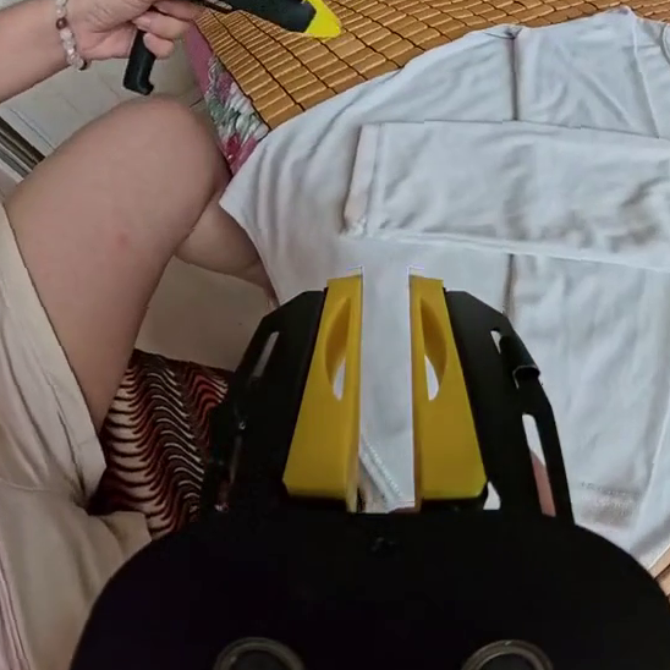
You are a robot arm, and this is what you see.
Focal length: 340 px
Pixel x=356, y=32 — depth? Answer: about 0.324 meters
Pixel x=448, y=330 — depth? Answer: about 0.089 meters
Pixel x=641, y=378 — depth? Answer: about 0.166 meters
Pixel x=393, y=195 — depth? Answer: about 0.246 meters
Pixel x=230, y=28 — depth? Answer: about 0.414 meters
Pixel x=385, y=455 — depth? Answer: about 0.231 meters
